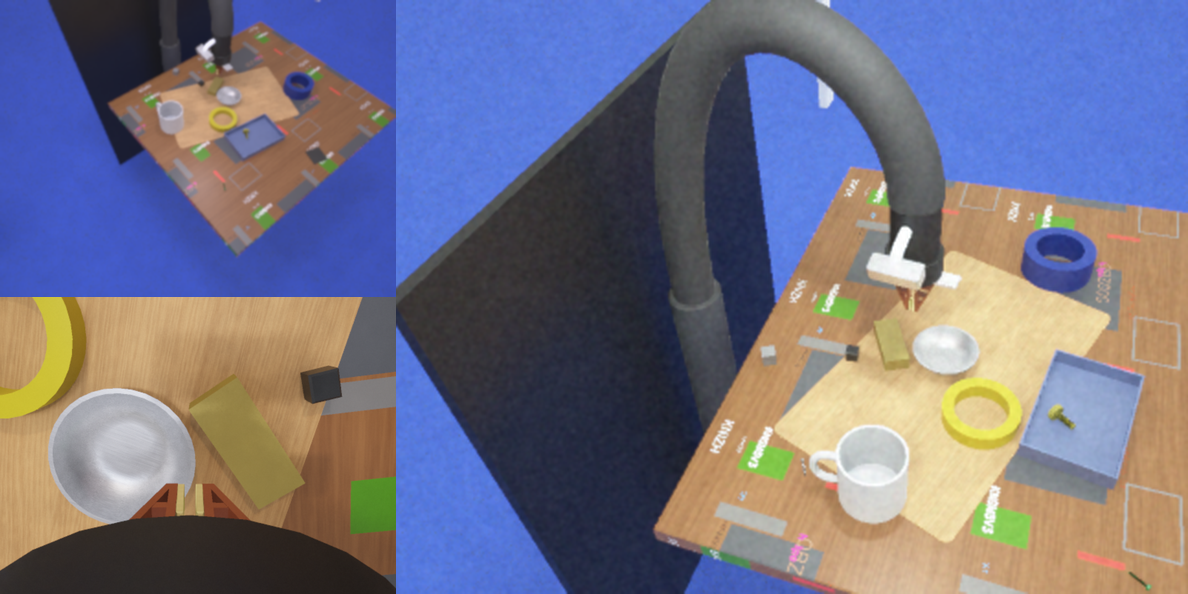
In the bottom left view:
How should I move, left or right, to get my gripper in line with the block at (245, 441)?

Right.

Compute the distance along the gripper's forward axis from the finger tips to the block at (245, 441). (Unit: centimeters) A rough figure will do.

Estimated 9 centimeters.

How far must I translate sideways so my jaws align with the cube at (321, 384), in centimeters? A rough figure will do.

From here, 8 centimeters right.

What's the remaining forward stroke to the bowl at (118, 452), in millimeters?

Estimated 110 millimeters.

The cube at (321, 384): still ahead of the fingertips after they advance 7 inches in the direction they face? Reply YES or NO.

NO

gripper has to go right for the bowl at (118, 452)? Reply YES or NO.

NO

